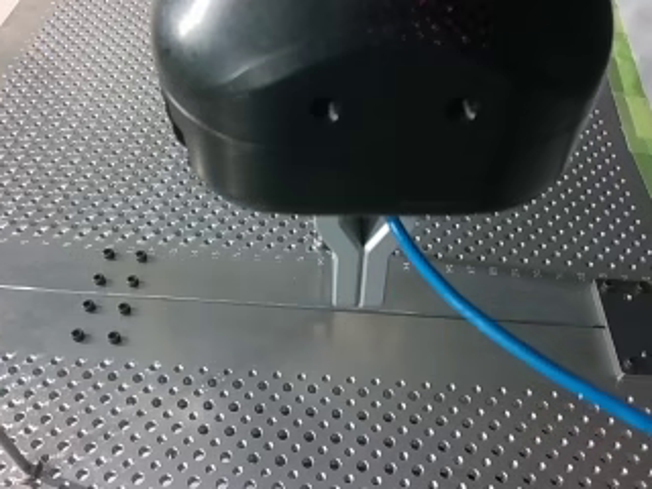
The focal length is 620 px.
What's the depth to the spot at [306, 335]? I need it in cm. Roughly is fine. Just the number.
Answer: 52
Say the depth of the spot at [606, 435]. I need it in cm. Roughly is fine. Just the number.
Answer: 47
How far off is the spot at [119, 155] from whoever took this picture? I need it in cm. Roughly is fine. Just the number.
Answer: 67
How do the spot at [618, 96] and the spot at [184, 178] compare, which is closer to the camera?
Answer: spot at [184, 178]
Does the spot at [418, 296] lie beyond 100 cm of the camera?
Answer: no
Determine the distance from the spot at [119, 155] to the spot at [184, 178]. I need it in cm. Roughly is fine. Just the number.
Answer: 8
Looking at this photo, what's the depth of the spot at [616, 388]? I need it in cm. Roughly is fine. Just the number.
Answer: 50
